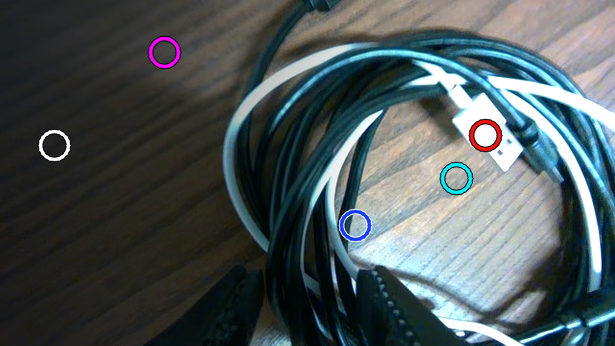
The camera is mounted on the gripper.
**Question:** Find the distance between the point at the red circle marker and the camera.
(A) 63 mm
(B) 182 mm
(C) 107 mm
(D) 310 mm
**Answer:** C

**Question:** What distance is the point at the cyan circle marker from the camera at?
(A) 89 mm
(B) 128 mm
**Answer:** B

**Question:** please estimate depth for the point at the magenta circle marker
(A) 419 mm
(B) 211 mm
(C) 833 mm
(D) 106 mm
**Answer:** D

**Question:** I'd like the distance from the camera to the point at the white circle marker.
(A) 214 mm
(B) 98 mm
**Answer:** B

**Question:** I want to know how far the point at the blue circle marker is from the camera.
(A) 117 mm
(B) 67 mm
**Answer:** A

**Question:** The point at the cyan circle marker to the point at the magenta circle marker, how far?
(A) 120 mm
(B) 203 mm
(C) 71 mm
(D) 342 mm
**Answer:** A

